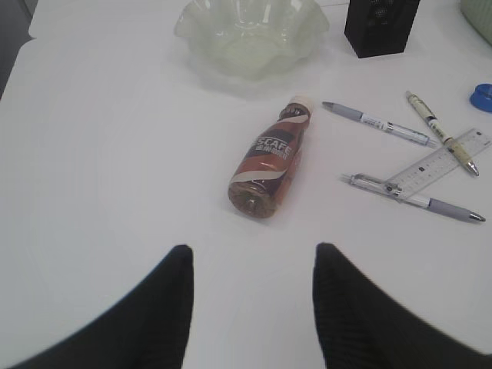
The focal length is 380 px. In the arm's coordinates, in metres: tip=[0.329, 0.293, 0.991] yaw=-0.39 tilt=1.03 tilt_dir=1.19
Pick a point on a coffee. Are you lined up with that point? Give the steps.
Coffee: at (268, 163)
Spot straight below the gripper: below the image
Offset right in the image ≈ 0.017 m
Offset up in the image ≈ 0.194 m
Image right, in the arm's axes = (cos(yaw), sin(yaw)) = (cos(-0.39), sin(-0.39)) = (0.925, -0.380)
Image up, in the arm's axes = (-sin(yaw), cos(yaw)) = (0.380, 0.925)
Move = offset right × image right + offset up × image up = 0.017 × (0.925, -0.380) + 0.194 × (0.380, 0.925) = (0.089, 0.173) m
New position = tip + move = (0.329, 0.293) + (0.089, 0.173) = (0.418, 0.466) m
Length of the move = √(0.089² + 0.173²) = 0.195 m
Lined up (within 0.02 m)? 0.195 ≥ 0.02, so no
